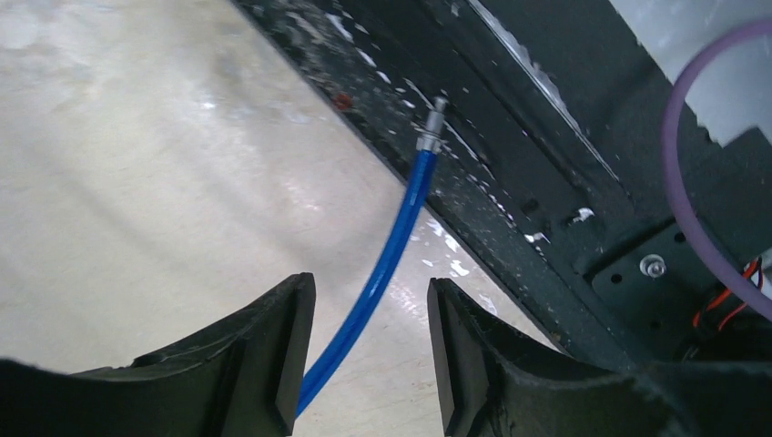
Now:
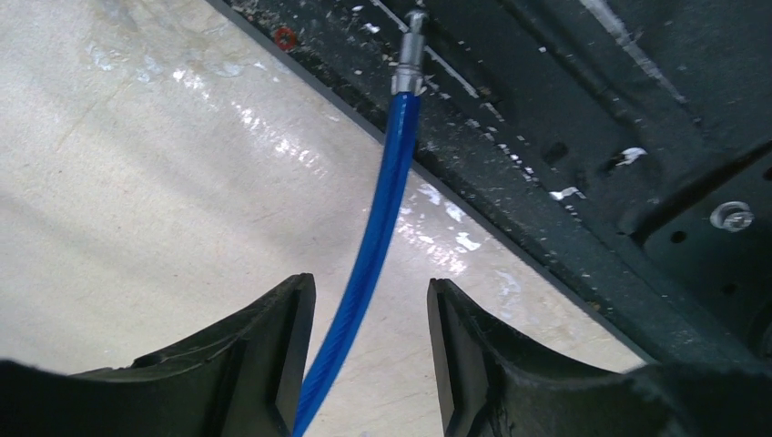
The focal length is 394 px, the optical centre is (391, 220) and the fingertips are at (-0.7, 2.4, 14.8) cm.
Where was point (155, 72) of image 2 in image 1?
[245, 113]
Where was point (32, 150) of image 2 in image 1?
[134, 158]
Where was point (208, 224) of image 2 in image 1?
[256, 231]
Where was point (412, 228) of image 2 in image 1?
[418, 253]
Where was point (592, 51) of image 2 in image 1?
[558, 138]
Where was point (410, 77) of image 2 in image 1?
[431, 141]
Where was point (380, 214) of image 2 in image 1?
[399, 231]
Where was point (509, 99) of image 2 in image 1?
[499, 164]
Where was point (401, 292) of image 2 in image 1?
[403, 305]
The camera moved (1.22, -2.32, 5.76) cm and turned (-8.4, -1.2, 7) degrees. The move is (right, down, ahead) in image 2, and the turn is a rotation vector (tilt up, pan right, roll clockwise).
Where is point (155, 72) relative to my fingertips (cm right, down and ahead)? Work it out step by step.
Match in image 1: (245, 113)
Lens distortion: small
Corrected for the turn = (245, 113) rotated by (8.4, 1.2, -7) degrees = (231, 69)
Shift in x = 231 - 155 = 76 px
Pixels from centre = 231 - 391 = -160 px
Depth = (focal length × move right - pixels from centre × move ahead) / shift = (394 × 1.22 - (-160) × 5.76) / 76 = (480.68 - (-921.6)) / 76 = 1402.28 / 76 = 18.5 cm
Right of the camera ≈ -11.3 cm
Down from the camera ≈ -7.0 cm
From the fingertips = (right, down, depth) - fingertips = (-11.3, -7.0, 18.5) - (-0.7, 2.4, 14.8) = (-10.6, -9.4, 3.7) cm
Between the fingers? no
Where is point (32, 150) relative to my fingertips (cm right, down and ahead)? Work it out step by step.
Match in image 1: (134, 158)
Lens distortion: small
Corrected for the turn = (134, 158) rotated by (8.4, 1.2, -7) degrees = (129, 131)
Shift in x = 129 - 32 = 97 px
Pixels from centre = 129 - 391 = -262 px
Depth = (focal length × move right - pixels from centre × move ahead) / shift = (394 × 1.22 - (-262) × 5.76) / 97 = (480.68 - (-1509.12)) / 97 = 1989.8 / 97 = 20.5 cm
Right of the camera ≈ -18.9 cm
Down from the camera ≈ -3.7 cm
From the fingertips = (right, down, depth) - fingertips = (-18.9, -3.7, 20.5) - (-0.7, 2.4, 14.8) = (-18.2, -6.1, 5.7) cm
Between the fingers? no
